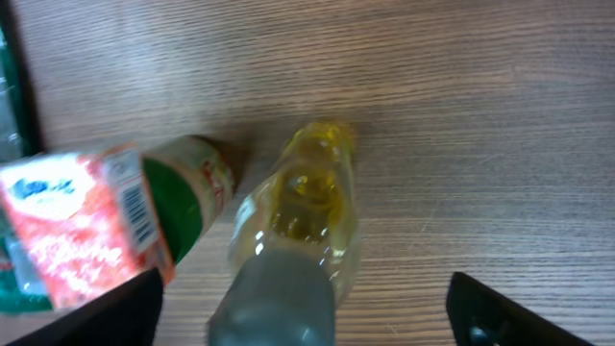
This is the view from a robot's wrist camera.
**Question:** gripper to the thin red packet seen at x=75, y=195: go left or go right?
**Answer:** left

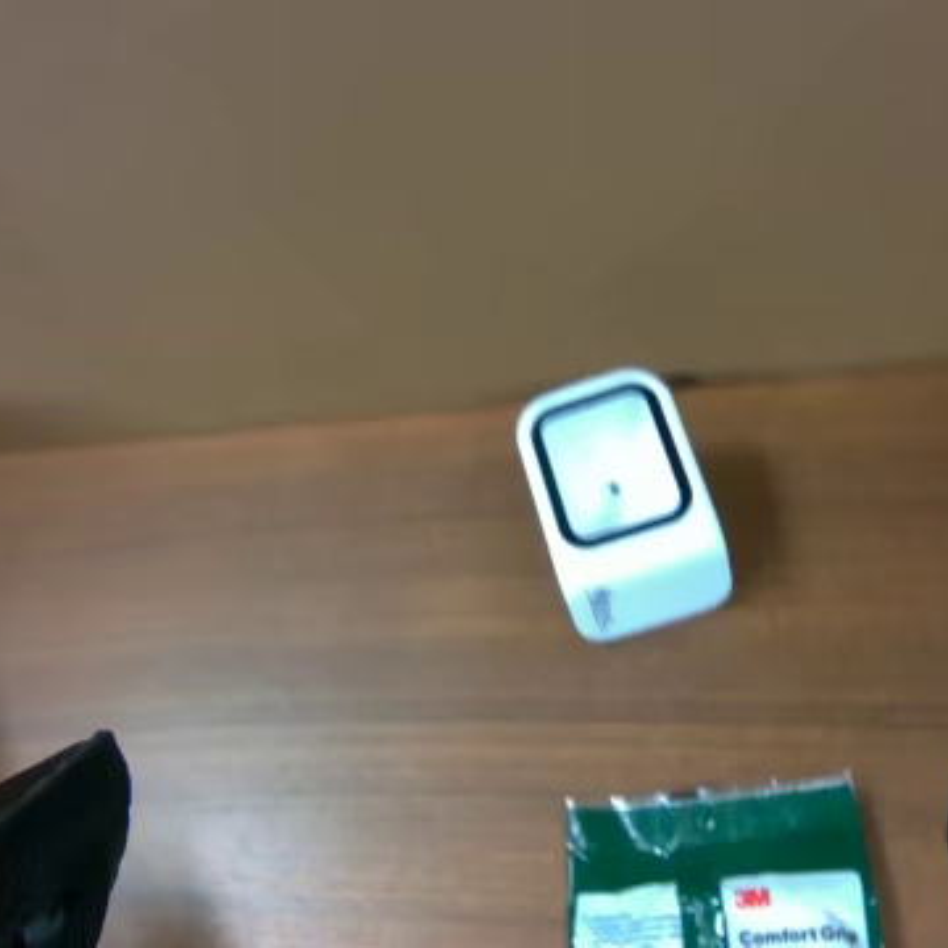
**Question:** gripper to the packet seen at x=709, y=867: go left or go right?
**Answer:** right

